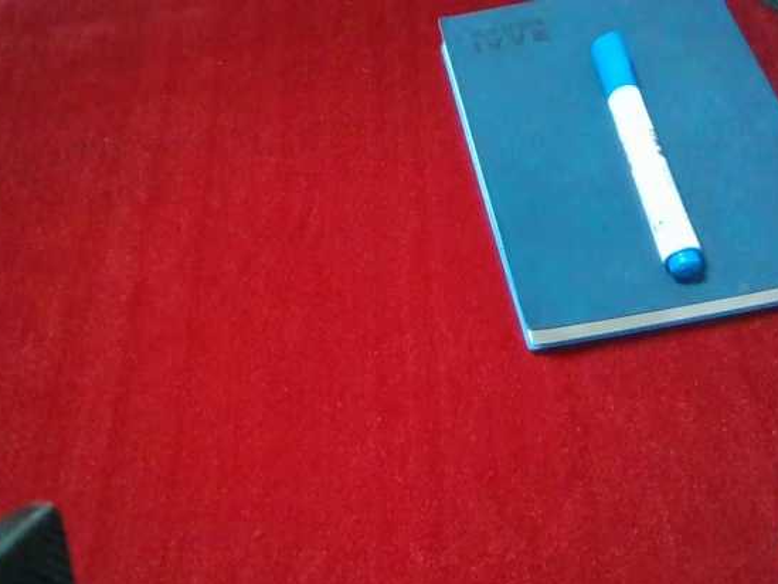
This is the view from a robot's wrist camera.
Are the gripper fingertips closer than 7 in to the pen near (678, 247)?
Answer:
No.
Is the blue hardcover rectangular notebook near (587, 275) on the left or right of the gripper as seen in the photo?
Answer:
right
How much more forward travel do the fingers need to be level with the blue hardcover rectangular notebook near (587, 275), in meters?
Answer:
0.267
